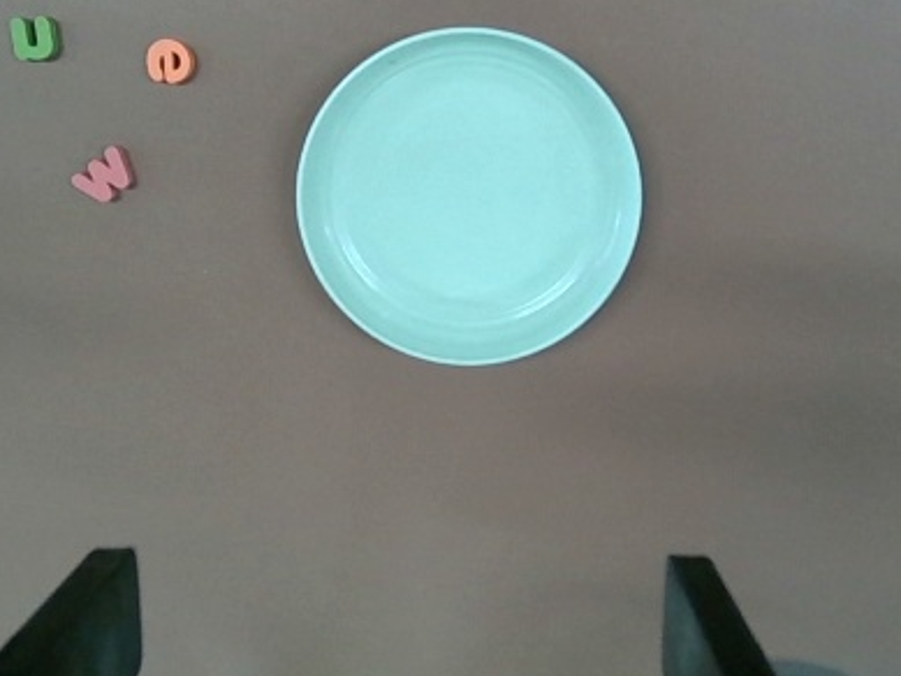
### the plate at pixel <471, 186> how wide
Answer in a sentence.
Side to side, the width of the plate at pixel <471, 186> is about 0.198 m.

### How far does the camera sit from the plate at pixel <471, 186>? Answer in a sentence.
The depth of the plate at pixel <471, 186> is 0.536 m.

